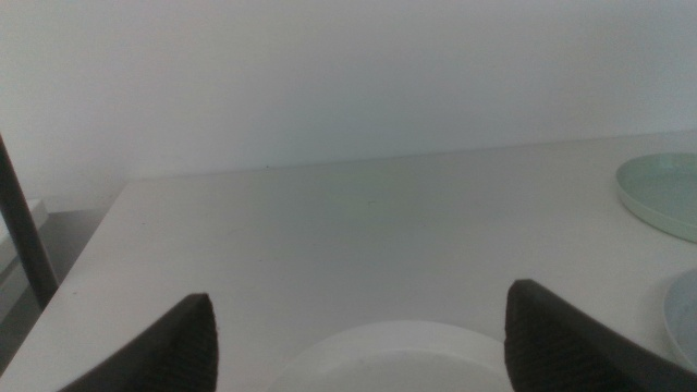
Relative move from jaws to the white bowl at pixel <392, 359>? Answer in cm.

2.7 centimeters right / 15.7 centimeters down / 17.9 centimeters forward

